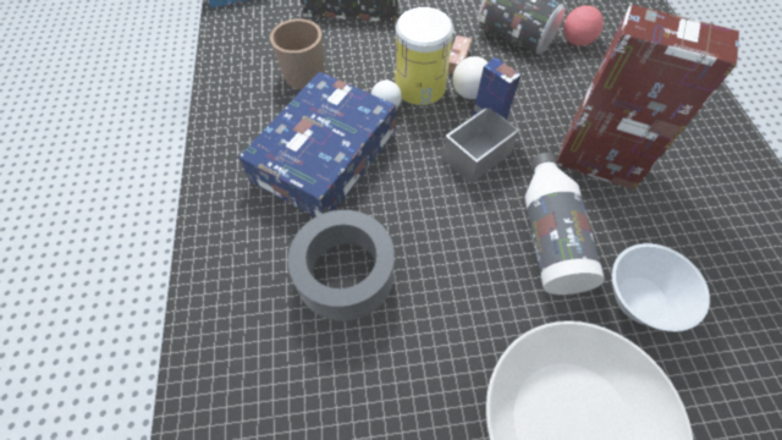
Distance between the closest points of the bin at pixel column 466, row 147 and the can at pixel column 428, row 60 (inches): 3.1
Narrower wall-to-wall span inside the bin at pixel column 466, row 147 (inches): 2.0
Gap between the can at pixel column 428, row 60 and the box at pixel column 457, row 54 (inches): 0.6
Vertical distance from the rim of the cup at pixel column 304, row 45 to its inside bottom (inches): 2.7
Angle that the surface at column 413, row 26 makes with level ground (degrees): 0
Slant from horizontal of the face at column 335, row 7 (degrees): 90
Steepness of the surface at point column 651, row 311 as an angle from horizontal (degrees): 0
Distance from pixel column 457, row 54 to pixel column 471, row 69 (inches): 3.0
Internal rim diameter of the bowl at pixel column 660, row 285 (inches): 3.5
